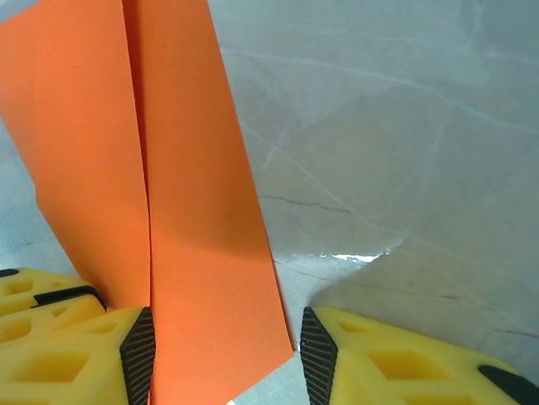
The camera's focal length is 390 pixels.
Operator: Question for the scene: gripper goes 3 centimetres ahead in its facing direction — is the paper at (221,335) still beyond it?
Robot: no
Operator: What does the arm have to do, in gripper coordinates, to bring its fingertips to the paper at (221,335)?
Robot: left: 0.1 centimetres; down: 2.0 centimetres; forward: 1.5 centimetres
